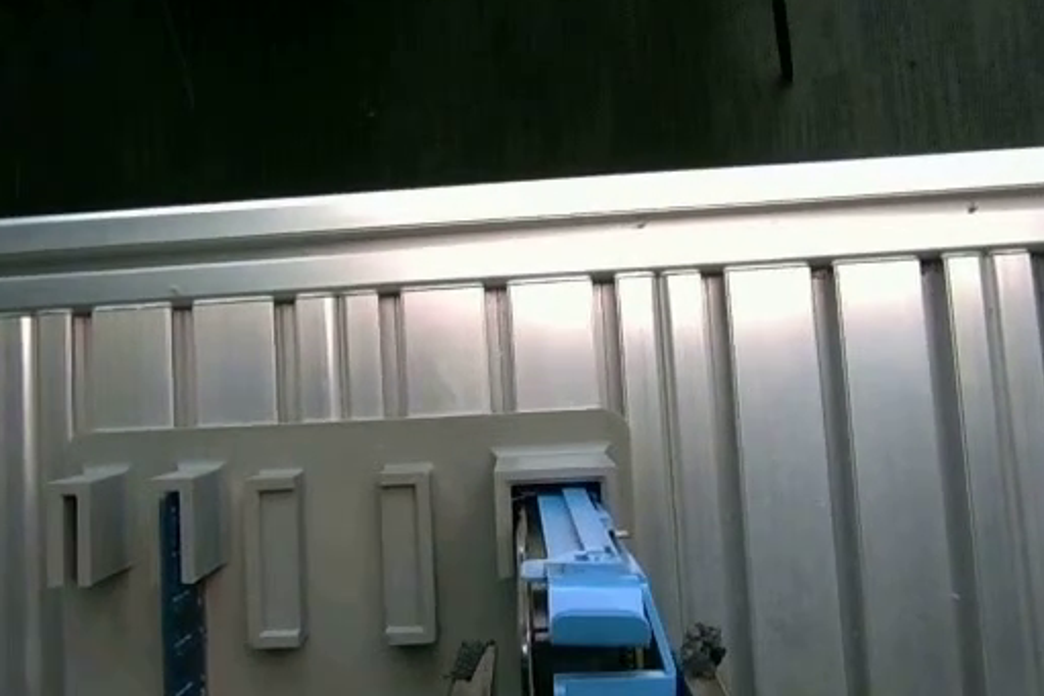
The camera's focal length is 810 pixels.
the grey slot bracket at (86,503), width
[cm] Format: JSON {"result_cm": 2.5}
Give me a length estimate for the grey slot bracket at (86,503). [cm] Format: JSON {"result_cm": 3.9}
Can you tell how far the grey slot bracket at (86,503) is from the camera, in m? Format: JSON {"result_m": 0.268}
